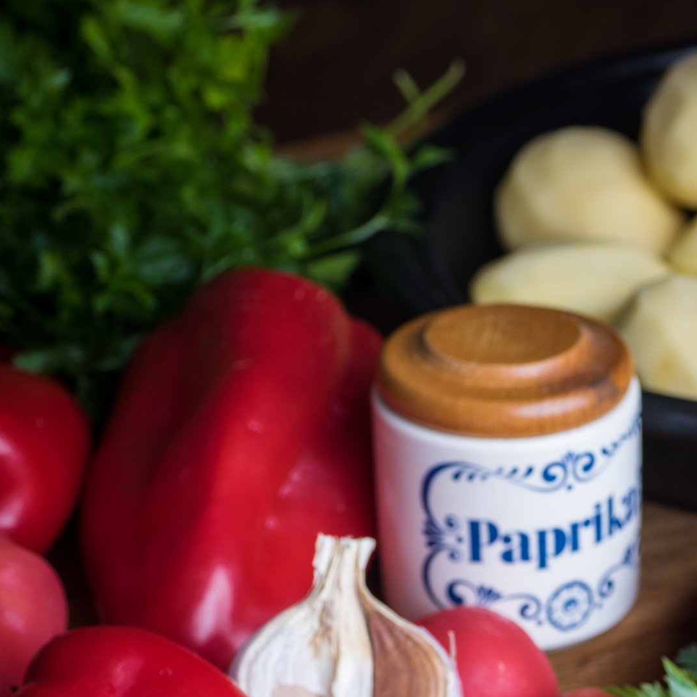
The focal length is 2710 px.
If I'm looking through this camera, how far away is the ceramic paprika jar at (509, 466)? approx. 71.2 cm
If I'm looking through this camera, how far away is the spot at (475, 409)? approx. 70.8 cm
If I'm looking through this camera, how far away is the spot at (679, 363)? approx. 79.0 cm
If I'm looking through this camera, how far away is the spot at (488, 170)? approx. 91.3 cm
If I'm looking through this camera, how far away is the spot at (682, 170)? approx. 85.9 cm
